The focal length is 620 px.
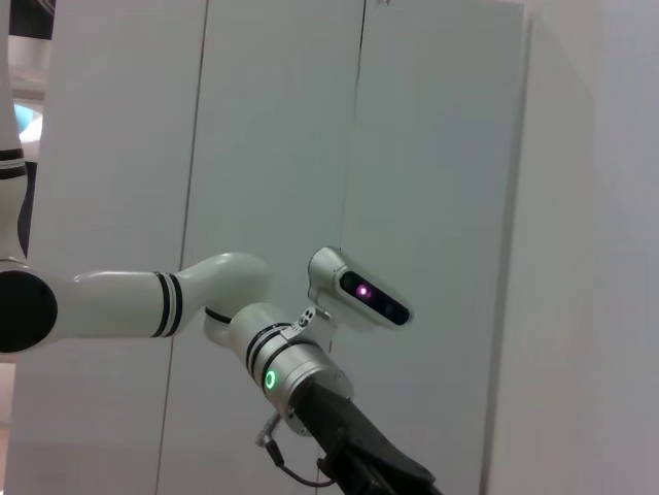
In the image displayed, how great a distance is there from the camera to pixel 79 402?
155.6 centimetres

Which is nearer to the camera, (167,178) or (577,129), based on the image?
(577,129)

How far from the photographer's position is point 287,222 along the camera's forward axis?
141.8 cm

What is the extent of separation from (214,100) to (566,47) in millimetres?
753

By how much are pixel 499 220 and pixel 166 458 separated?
37.96 inches

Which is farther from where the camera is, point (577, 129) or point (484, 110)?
point (484, 110)

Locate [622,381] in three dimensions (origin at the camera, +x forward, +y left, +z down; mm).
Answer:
(828, -376, 172)

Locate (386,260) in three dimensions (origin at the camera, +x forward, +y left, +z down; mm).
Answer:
(1390, -112, 24)

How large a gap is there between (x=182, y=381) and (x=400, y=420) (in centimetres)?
52.2

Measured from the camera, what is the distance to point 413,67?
4.439 feet

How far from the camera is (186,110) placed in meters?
1.433

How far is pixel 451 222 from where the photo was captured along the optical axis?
136.0cm

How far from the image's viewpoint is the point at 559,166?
1.091 meters

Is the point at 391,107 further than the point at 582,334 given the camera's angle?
Yes

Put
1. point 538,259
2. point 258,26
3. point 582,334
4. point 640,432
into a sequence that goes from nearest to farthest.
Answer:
point 640,432 < point 582,334 < point 538,259 < point 258,26

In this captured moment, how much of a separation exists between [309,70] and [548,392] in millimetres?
829

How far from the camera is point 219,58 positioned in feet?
4.650

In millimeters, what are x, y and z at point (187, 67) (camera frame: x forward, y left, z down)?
(1427, 338, -414)

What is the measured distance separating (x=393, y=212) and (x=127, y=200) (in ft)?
2.046

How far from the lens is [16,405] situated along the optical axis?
158.5 cm

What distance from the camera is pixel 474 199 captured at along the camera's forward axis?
1.348 m

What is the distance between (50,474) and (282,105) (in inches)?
42.73

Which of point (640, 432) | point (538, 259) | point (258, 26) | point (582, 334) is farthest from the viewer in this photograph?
point (258, 26)
